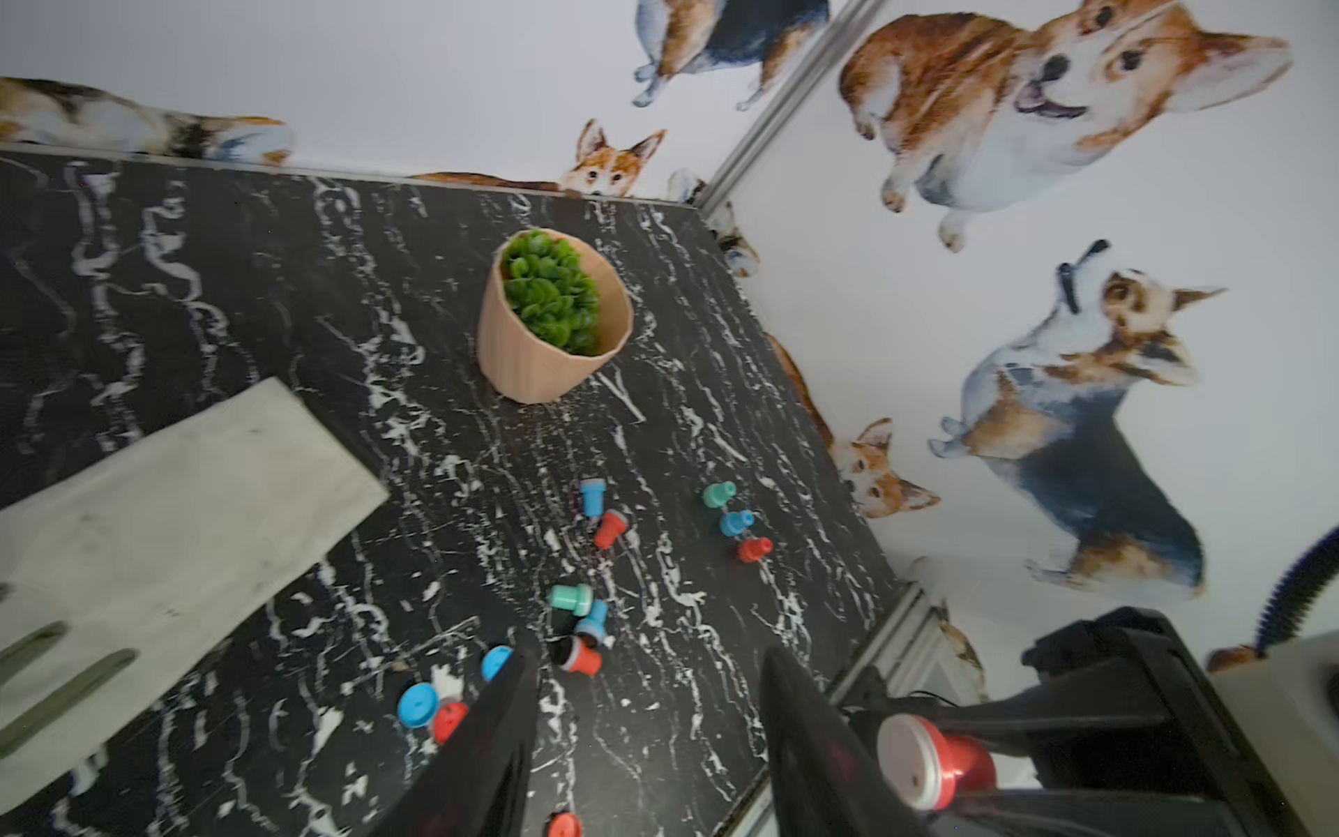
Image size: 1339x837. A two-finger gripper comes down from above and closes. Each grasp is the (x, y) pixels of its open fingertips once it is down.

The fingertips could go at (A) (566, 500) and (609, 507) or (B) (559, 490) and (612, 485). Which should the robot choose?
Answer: B

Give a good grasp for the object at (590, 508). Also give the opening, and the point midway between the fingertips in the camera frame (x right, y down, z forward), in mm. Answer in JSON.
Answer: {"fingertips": [[564, 497], [610, 500]], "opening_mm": 52, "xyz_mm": [-70, 88, 490]}

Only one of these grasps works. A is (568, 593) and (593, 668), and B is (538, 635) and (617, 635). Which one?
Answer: B

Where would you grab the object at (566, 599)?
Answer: [[547, 625], [612, 634]]

